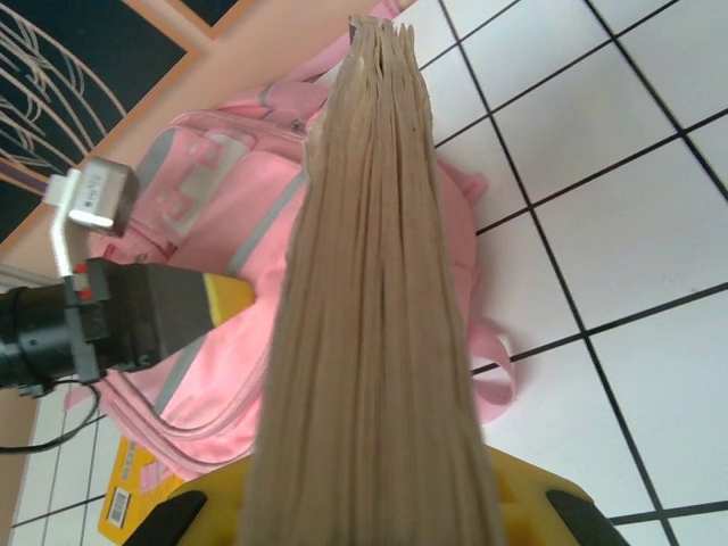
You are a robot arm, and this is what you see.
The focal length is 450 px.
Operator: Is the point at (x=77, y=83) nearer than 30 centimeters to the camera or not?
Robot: No
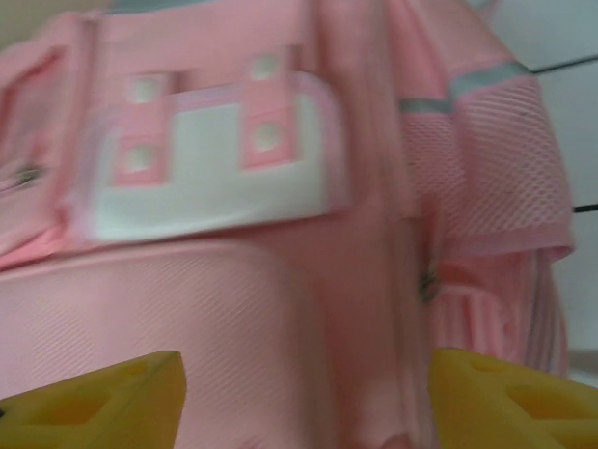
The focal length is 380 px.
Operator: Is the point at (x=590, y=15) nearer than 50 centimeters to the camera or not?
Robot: Yes
